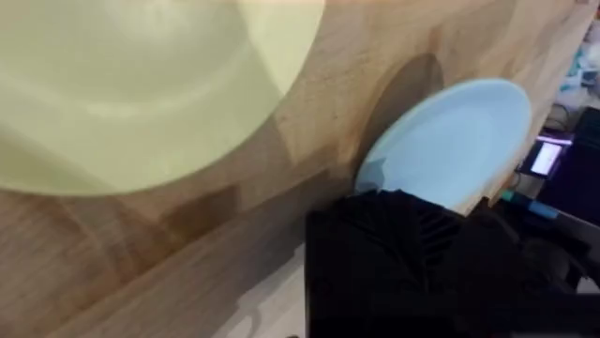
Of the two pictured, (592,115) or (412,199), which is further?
(592,115)

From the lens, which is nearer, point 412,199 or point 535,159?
point 412,199

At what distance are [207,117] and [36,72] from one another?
0.130ft

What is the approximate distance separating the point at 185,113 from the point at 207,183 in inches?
1.22

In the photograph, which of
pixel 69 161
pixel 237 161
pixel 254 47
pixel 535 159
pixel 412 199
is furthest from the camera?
pixel 535 159

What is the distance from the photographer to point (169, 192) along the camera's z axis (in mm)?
104

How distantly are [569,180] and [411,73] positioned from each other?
2.351 metres

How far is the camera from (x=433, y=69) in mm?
213

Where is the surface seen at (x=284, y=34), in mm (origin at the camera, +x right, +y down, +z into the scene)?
(-4, -42, 103)

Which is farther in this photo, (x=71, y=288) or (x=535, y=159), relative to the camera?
(x=535, y=159)

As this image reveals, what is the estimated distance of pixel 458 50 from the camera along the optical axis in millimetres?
229

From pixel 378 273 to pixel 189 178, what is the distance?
0.259 ft

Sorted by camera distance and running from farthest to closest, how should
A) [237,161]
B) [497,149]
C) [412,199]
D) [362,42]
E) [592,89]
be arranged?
[592,89] → [497,149] → [412,199] → [362,42] → [237,161]

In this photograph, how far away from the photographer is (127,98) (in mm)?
79

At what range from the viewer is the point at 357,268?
0.133 meters

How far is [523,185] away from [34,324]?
263.7 centimetres

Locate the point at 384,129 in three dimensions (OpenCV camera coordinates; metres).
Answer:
(0.045, -0.022, 0.175)

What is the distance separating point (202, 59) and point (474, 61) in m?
0.245

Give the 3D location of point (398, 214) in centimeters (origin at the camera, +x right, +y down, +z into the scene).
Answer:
(5.0, 2.1, 16.9)

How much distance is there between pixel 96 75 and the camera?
2.85 inches

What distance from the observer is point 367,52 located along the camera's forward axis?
0.496 feet

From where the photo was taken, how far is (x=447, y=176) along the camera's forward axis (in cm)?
20.7

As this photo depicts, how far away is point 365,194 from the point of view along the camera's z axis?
7.41 inches
